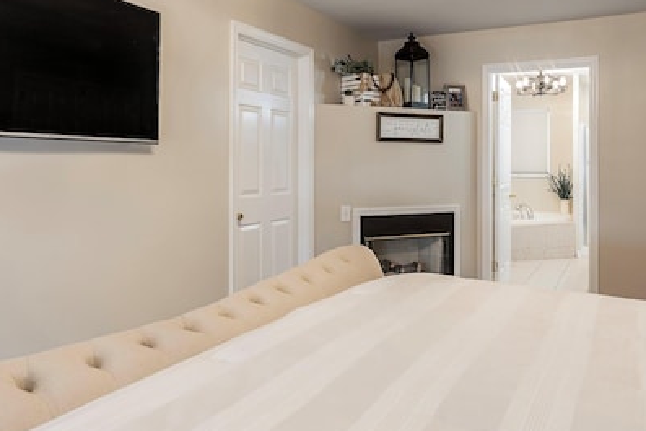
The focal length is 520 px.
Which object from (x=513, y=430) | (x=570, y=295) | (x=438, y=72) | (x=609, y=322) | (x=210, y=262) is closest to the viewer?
(x=513, y=430)

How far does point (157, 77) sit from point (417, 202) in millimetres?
2271

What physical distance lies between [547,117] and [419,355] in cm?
674

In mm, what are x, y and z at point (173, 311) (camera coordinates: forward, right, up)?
(2827, -770, -488)

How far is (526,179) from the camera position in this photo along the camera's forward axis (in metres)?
7.15

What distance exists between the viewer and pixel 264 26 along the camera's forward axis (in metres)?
3.28

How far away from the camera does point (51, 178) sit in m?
2.17

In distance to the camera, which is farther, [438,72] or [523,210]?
[523,210]

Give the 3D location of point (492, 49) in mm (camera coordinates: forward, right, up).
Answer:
(4114, 1419, 1389)

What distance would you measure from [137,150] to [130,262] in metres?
0.53

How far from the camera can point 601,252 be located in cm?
384

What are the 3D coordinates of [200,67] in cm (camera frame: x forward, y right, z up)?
(284, -67, 82)

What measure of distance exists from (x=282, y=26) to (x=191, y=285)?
1.79 m

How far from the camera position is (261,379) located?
3.62 feet

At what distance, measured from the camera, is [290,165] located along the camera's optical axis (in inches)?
147

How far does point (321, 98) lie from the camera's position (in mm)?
3879

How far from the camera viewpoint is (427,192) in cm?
409

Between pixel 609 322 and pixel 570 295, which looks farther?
pixel 570 295

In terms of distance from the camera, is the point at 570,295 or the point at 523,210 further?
the point at 523,210

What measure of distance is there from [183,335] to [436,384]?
0.61m

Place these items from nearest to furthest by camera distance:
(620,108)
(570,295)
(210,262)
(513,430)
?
(513,430) < (570,295) < (210,262) < (620,108)

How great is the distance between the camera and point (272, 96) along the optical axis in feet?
11.6

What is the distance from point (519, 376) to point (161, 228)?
2.03 m
